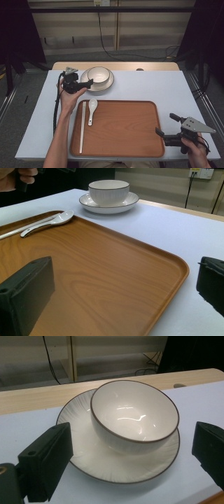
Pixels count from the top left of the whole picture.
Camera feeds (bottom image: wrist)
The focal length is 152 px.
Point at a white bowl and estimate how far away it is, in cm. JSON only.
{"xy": [134, 414], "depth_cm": 23.9}
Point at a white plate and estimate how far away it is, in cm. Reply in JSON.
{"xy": [109, 465], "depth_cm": 20.6}
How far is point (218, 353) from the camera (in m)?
1.111
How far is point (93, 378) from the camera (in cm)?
159.6
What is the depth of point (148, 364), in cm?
201.4
